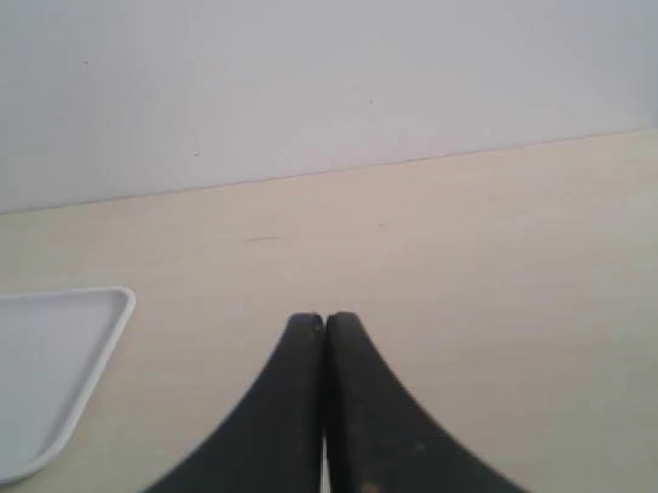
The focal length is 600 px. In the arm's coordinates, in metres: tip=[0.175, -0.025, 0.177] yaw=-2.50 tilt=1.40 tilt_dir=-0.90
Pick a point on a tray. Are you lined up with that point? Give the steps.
Tray: at (16, 379)
Where the gripper would land if lowered straight down: below the picture
Offset right in the picture ≈ -0.246 m
Offset up in the picture ≈ 0.224 m
Picture right, in the arm's axes = (cos(yaw), sin(yaw)) = (cos(-2.50), sin(-2.50)) = (-0.801, -0.598)
Picture up, in the arm's axes = (-sin(yaw), cos(yaw)) = (0.598, -0.801)
Move = offset right * picture right + offset up * picture up = -0.246 * (-0.801, -0.598) + 0.224 * (0.598, -0.801) = (0.331, -0.032) m
Target = tip + move = (0.175, -0.025) + (0.331, -0.032) = (0.506, -0.057) m
Length of the move = sqrt(0.331^2 + (-0.032)^2) = 0.333 m
Lined up (within 0.02 m)? 0.333 >= 0.02, so no
